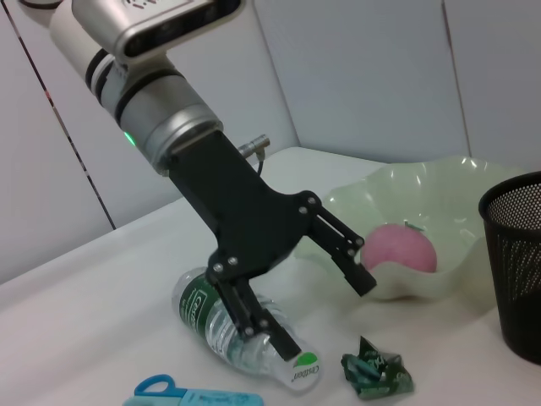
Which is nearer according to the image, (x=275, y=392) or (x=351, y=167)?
(x=275, y=392)

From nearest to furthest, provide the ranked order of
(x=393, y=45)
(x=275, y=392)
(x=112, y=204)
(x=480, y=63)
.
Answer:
(x=275, y=392)
(x=480, y=63)
(x=393, y=45)
(x=112, y=204)

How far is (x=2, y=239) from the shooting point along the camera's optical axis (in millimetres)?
796

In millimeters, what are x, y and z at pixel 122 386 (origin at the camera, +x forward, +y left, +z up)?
(454, 135, -161)

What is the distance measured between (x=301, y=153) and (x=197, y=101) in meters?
0.583

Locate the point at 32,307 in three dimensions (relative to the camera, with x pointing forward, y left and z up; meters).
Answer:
(0.669, 0.315, -0.134)

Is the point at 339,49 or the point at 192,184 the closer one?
the point at 192,184

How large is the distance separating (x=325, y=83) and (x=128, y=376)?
1.739 ft

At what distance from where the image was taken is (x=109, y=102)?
0.341 meters

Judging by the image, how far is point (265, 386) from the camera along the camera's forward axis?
1.305 feet

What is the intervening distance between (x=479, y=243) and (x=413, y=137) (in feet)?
1.103

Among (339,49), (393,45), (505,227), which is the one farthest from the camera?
(339,49)

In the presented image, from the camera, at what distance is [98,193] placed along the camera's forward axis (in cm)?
85.7

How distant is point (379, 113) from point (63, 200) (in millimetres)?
513

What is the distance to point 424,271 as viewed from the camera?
41.6 centimetres

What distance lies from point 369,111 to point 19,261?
1.935 feet

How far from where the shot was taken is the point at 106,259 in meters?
0.739

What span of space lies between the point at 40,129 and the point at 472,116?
62.0 centimetres

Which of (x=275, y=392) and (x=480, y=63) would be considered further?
(x=480, y=63)

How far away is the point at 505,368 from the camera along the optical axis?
342mm

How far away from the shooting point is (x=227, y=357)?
1.314 feet

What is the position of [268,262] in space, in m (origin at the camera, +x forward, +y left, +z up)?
(0.305, 0.005, -0.035)

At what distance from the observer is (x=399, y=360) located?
34.4 centimetres
